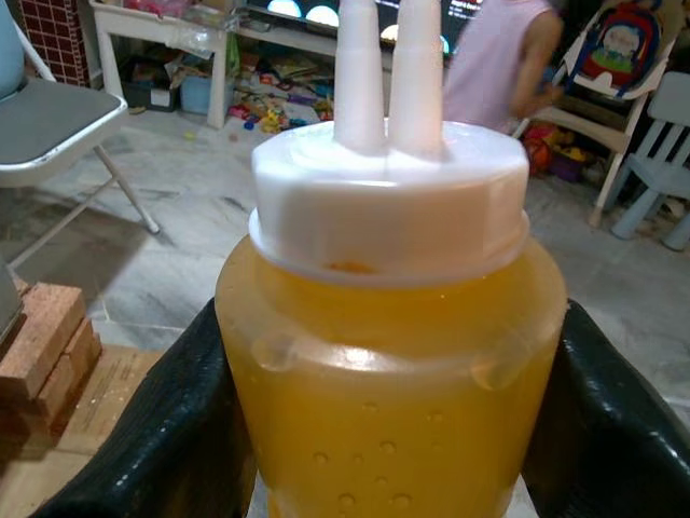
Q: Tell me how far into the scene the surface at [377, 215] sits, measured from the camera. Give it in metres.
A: approximately 0.060 m
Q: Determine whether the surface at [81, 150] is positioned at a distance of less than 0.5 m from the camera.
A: no
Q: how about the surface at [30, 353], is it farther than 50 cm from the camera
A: yes
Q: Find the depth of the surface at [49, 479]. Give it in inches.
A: approximately 29.3 in
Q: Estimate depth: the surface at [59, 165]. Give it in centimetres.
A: approximately 83.0 cm
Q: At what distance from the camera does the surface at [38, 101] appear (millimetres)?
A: approximately 930 mm
